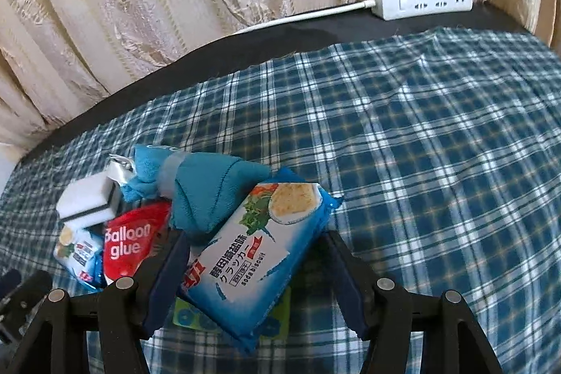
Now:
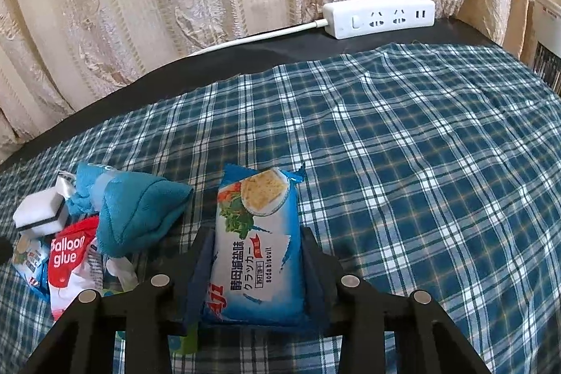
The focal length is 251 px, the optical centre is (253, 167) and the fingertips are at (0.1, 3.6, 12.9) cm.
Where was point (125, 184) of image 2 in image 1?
[200, 167]
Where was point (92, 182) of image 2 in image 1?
[158, 165]
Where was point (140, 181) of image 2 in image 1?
[218, 162]
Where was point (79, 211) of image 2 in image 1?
[137, 197]
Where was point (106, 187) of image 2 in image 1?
[178, 170]
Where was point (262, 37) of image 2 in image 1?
[309, 16]
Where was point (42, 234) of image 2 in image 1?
[91, 223]
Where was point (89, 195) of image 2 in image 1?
[155, 180]
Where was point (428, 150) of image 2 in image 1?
[486, 134]
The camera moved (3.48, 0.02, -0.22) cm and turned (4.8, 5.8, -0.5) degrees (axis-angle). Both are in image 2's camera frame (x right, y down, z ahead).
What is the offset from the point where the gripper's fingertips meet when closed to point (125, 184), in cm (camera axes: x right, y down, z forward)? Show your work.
In image 1: (200, 167)
Lens distortion: too large to triangulate
Depth ≈ 13.8 cm
Right of the camera ≈ -7.8 cm
Down from the camera ≈ 1.1 cm
From the fingertips = (right, down, depth) - fingertips = (-7.8, 1.1, 13.8) - (0.1, 3.6, 12.9) = (-7.9, -2.5, 0.9) cm
Would the fingertips close on that exact spot? no
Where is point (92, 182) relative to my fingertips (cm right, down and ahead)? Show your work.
In image 1: (158, 165)
Lens distortion: too large to triangulate
Depth ≈ 14.4 cm
Right of the camera ≈ -10.9 cm
Down from the camera ≈ 1.0 cm
From the fingertips = (right, down, depth) - fingertips = (-10.9, 1.0, 14.4) - (0.1, 3.6, 12.9) = (-11.0, -2.6, 1.5) cm
Would the fingertips close on that exact spot? no
